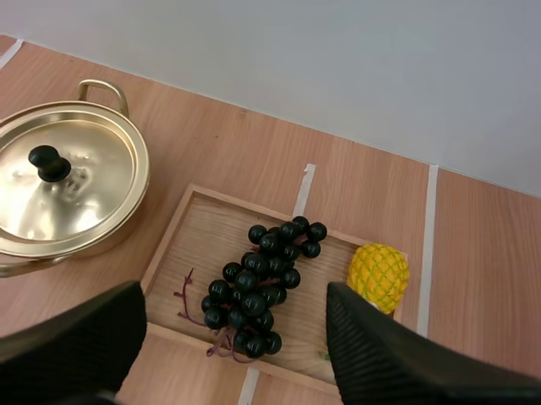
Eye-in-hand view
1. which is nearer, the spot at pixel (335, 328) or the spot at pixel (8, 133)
spot at pixel (335, 328)
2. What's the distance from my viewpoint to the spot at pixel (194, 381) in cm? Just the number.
31.1
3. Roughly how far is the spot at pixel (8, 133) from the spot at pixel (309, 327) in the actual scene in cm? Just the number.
36.1
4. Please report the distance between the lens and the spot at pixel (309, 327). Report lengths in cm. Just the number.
33.6
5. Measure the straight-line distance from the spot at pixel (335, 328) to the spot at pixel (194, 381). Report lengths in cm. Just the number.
26.1
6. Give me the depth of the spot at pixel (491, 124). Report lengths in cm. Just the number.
36.7
